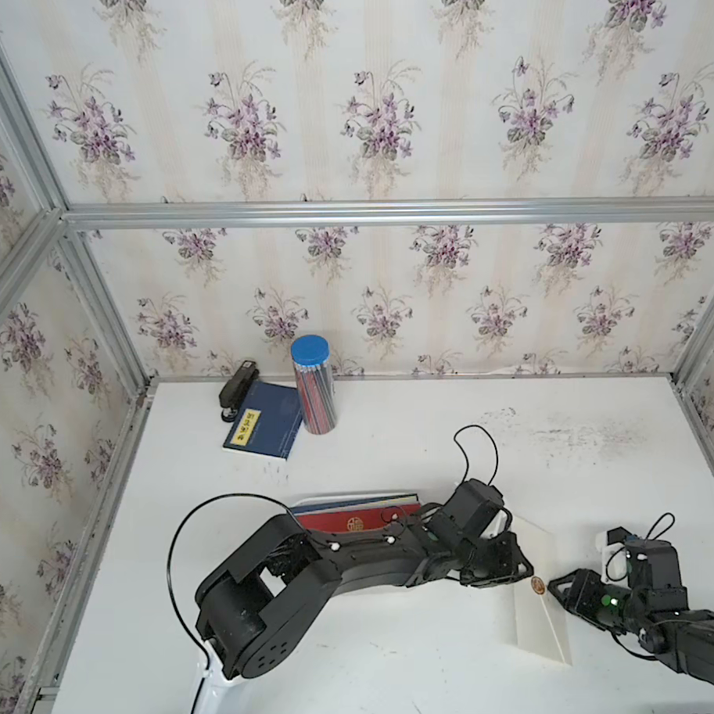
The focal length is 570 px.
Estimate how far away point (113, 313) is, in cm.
111.1
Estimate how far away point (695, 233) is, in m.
1.033
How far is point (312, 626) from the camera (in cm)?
53.8
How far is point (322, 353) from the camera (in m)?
1.011
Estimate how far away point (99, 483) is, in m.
1.114
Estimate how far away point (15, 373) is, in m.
0.879
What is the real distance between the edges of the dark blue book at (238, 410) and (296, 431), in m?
0.131
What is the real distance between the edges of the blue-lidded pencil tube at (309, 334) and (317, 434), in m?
0.208
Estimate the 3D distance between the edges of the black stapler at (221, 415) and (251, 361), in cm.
14.5
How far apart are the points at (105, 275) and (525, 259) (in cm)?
78.7
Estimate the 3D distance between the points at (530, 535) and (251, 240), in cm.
71.9
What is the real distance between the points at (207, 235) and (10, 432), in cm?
45.9
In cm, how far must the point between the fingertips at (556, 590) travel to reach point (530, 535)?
10.3
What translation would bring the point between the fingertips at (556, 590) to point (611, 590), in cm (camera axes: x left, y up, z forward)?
-4.5, 3.1, -11.2
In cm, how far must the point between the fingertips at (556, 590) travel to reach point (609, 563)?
13.2
